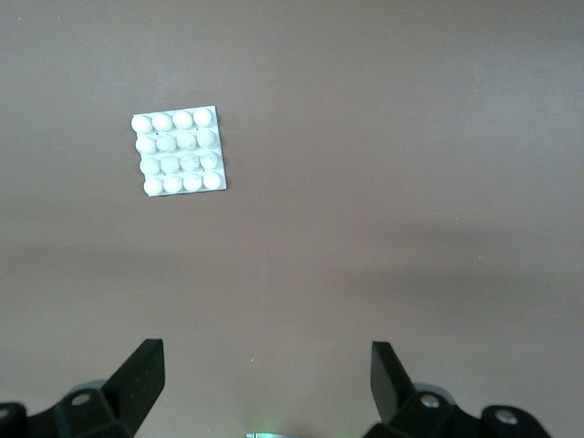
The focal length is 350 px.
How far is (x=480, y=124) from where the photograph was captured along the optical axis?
20.78 inches

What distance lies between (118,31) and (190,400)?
2.086 ft

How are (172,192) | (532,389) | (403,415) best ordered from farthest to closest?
(532,389), (172,192), (403,415)

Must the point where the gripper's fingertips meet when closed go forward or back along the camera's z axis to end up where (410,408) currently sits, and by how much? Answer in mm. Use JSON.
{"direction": "back", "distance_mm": 59}

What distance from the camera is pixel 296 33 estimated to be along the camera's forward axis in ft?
1.678

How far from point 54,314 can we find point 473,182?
2.458ft

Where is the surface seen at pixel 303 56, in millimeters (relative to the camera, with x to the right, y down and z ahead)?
(13, -242, 518)

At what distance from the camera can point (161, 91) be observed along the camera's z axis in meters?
0.538

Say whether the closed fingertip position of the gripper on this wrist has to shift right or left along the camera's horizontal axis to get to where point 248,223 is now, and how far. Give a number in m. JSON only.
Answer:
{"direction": "left", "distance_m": 0.064}

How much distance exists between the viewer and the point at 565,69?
19.96 inches

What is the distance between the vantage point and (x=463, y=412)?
4.08 inches

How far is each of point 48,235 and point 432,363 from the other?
0.698 metres

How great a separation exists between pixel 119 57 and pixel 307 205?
1.194 feet

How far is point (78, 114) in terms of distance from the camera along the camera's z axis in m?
0.551

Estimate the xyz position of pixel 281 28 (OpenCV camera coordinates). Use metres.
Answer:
(-0.019, -0.279, 0.511)

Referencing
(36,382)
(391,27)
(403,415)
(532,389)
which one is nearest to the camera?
(403,415)

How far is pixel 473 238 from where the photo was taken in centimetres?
56.6

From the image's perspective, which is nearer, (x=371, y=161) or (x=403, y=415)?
(x=403, y=415)

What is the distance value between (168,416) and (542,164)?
782mm

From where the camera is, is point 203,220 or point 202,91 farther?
point 203,220

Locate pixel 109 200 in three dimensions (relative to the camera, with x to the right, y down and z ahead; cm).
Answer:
(-30.4, -3.3, 57.8)

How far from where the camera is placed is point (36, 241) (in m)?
0.598

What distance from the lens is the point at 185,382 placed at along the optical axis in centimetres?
64.7

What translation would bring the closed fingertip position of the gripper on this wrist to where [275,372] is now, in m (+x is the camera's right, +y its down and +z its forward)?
(-0.024, 0.215, 0.471)

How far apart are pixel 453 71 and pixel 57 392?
887mm

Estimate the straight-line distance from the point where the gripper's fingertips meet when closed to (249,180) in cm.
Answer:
42.1

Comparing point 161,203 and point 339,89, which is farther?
point 161,203
